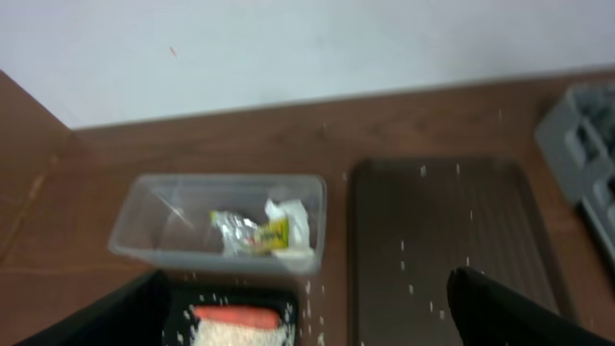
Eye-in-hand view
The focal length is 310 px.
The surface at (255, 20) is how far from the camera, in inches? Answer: About 21.3 in.
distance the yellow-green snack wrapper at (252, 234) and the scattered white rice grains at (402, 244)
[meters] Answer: Approximately 0.242 m.
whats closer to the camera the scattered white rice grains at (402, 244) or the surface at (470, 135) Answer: The scattered white rice grains at (402, 244) is the nearer one.
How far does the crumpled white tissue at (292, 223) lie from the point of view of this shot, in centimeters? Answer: 50.3 cm.
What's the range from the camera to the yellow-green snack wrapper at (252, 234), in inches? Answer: Its depth is about 20.0 in.
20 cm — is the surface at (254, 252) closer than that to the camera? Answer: No
